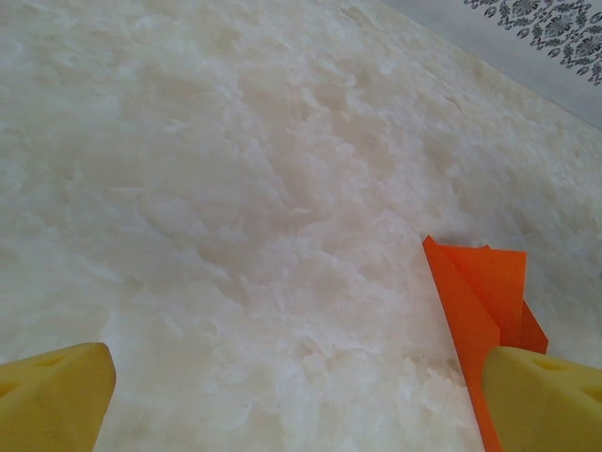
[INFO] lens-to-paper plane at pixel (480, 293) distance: 30 cm
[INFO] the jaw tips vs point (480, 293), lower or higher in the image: Lower
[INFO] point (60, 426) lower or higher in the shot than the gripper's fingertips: Lower
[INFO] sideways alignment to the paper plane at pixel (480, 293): Right 15 cm
